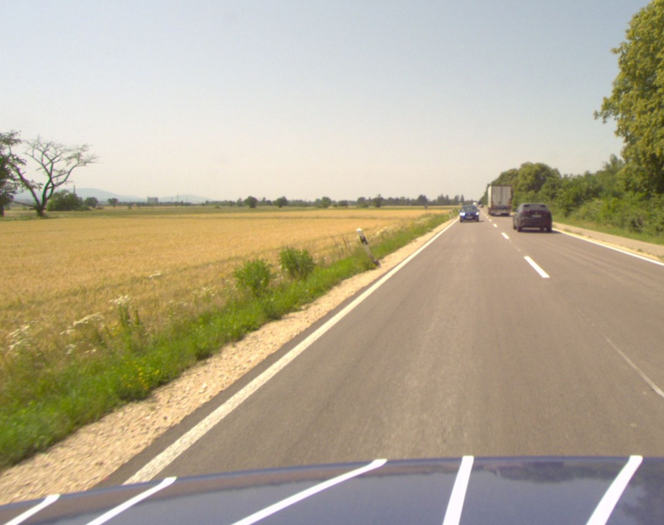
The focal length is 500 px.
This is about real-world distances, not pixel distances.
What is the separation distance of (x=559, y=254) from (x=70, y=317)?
12518 millimetres

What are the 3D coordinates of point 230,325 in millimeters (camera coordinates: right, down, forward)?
(-1320, 893, 8214)

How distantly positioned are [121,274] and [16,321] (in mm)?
5600

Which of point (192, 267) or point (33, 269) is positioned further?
point (33, 269)

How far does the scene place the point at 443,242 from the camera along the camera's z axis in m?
21.3

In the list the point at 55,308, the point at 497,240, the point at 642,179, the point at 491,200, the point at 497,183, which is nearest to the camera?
the point at 55,308

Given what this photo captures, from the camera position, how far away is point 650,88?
89.3 ft

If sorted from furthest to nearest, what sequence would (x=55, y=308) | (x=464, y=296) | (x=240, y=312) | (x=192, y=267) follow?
(x=192, y=267) > (x=55, y=308) > (x=240, y=312) > (x=464, y=296)

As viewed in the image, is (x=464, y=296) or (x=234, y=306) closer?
(x=464, y=296)

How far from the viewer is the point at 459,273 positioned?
11597mm

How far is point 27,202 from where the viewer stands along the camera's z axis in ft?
306

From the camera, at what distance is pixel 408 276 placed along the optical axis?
38.7 ft

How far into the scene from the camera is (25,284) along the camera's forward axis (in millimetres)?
14138

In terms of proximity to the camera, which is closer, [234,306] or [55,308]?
[234,306]

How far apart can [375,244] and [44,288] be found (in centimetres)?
1092

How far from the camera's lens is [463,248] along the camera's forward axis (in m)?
17.9

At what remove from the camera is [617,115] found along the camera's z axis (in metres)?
30.4

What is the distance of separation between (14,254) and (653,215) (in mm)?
28909

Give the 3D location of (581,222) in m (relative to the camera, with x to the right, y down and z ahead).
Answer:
(20.43, -3.05, 36.75)

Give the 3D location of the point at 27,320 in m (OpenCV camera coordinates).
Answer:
(-4.43, 0.81, 9.50)

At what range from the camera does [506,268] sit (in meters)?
11.9

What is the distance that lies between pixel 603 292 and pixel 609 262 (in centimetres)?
500

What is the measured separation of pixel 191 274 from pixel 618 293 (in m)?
10.1
